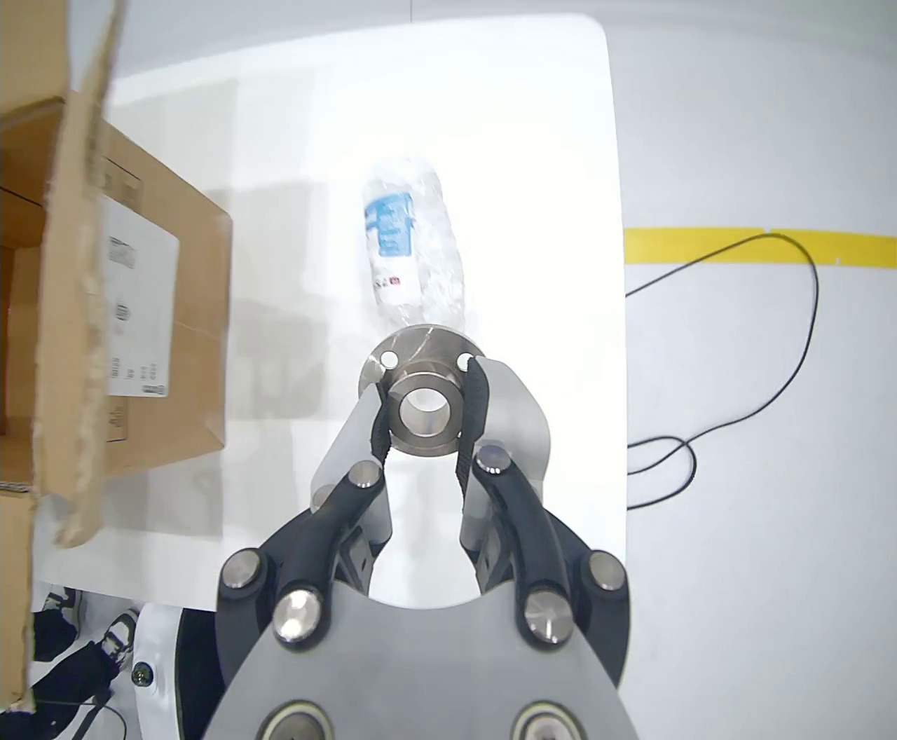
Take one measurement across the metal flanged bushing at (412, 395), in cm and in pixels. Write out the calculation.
True size ≈ 5.1 cm
Endpoints: (399, 449), (431, 325)
Size in pixels = √((431 - 399)² + (449 - 325)²) = 128 px
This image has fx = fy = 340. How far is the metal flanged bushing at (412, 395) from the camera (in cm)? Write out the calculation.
Depth = focal length × true size / size in pixels = 340 × 5.1 / 128 = 13.5 cm
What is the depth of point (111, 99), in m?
0.37
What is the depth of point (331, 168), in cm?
33.6
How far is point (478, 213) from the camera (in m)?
0.32
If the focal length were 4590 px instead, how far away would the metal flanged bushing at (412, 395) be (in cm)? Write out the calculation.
Depth = focal length × true size / size in pixels = 4590 × 5.1 / 128 = 182.9 cm
